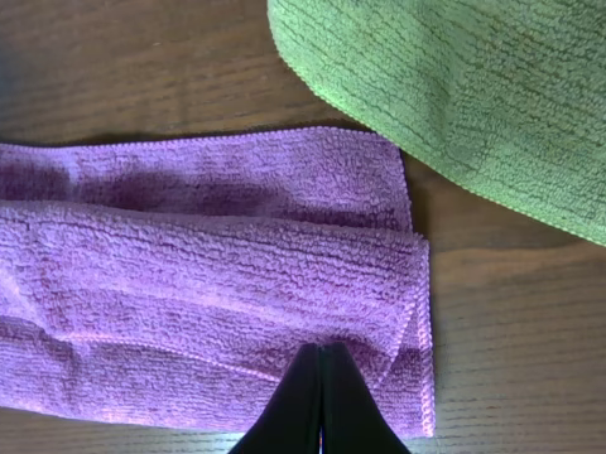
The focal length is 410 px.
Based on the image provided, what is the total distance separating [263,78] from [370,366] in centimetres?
12.7

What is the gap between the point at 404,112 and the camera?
15.7 cm

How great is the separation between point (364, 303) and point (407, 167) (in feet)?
0.195

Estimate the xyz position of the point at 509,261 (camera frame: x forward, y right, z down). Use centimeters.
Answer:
(15.9, 8.2, 1.4)

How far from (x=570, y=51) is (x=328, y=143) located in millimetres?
88

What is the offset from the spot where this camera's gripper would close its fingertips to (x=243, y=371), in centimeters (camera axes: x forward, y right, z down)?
(7.7, -2.9, 2.6)

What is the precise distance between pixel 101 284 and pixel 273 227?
7.7cm

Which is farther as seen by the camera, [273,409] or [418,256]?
[418,256]

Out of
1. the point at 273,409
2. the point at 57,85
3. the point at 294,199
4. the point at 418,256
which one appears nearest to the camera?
the point at 273,409

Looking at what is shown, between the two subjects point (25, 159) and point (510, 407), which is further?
point (25, 159)

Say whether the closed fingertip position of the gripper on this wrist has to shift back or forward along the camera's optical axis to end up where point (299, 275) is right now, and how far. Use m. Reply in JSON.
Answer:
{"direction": "forward", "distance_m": 0.053}

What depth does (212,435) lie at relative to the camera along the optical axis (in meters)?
0.193

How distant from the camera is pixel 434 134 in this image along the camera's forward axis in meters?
0.156

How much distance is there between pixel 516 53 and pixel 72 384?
22.3cm

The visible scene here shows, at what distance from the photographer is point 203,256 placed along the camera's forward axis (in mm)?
154

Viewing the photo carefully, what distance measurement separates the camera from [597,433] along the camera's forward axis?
15.5cm

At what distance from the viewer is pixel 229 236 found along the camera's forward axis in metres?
0.154

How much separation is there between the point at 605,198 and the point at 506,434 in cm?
10.1

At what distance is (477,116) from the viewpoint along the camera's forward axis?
0.483 feet

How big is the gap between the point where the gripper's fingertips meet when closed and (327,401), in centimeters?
2.6

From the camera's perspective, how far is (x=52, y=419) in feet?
0.703

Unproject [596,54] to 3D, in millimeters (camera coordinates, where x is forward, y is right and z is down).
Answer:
(125, 93, -55)

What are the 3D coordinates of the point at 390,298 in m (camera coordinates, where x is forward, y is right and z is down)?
(0.142, 0.031, 0.025)

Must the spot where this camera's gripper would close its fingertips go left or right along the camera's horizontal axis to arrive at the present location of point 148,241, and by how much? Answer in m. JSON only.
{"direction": "left", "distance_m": 0.062}

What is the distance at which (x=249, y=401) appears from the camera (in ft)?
0.560

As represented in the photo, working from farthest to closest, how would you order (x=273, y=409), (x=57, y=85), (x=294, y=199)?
(x=57, y=85) > (x=294, y=199) > (x=273, y=409)
